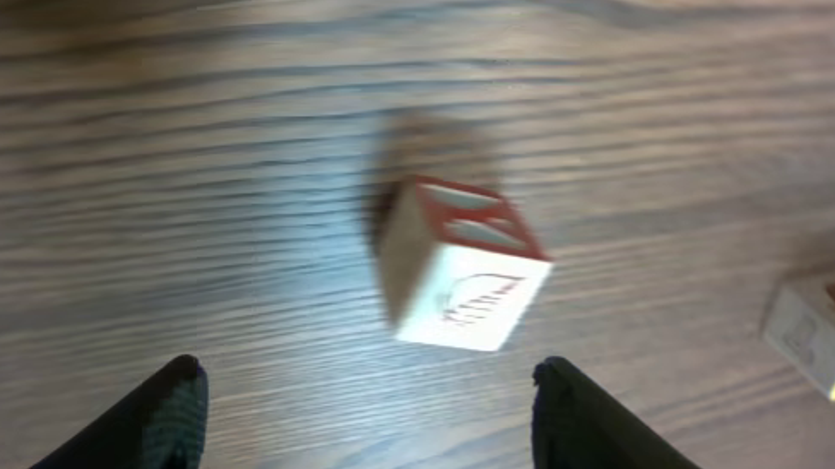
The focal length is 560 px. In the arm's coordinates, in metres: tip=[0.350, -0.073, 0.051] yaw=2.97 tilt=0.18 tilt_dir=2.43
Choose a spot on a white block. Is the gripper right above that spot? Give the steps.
White block: at (466, 264)
Where the gripper would land: (325, 200)
Gap right in the picture ≈ 0.030 m
Gap up in the picture ≈ -0.001 m
Picture right, in the arm's axes = (cos(yaw), sin(yaw)) = (cos(2.97), sin(2.97)) = (-0.985, 0.171)
Picture up, in the arm's axes = (-sin(yaw), cos(yaw)) = (-0.171, -0.985)
Move = gap right * picture right + gap up * picture up = 0.030 * (-0.985, 0.171) + (-0.001) * (-0.171, -0.985) = (-0.029, 0.006) m
Goal = tip + move = (0.350, -0.073) + (-0.029, 0.006) = (0.321, -0.067) m
Length of the move = sqrt((-0.029)^2 + 0.006^2) = 0.030 m
Lined up (within 0.02 m)? 0.030 >= 0.02, so no
